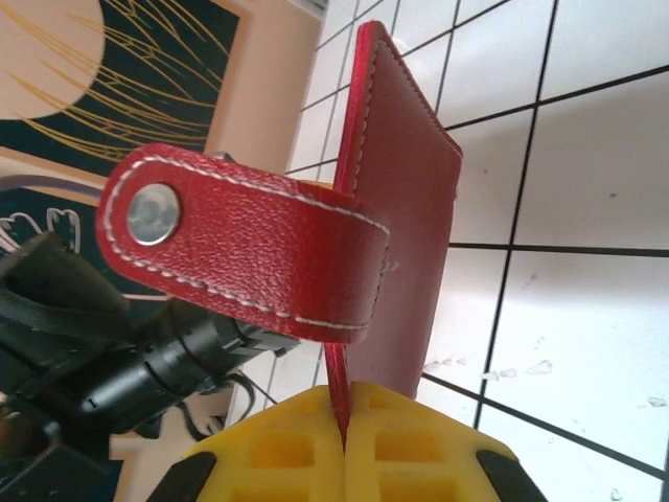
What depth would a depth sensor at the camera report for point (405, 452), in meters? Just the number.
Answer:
0.071
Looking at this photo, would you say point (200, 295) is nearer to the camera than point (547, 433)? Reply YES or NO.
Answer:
YES
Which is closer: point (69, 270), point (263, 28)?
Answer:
point (69, 270)
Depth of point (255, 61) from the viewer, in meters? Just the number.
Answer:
0.665
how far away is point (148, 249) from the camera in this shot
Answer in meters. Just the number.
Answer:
0.062
